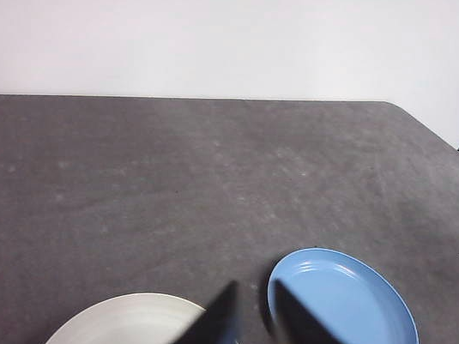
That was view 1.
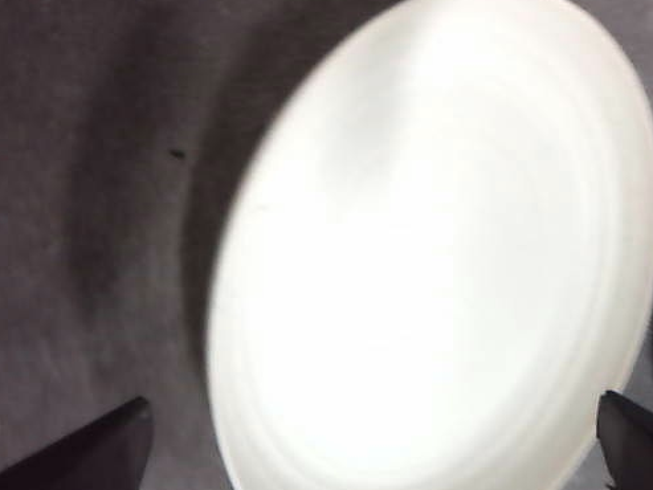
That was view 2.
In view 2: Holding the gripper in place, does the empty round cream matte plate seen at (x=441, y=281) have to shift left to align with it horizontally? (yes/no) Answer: yes
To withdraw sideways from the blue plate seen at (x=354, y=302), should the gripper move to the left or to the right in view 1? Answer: left
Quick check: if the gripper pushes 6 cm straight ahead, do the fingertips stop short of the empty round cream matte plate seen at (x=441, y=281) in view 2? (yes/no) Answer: yes
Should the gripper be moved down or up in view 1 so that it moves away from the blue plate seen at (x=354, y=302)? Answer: up
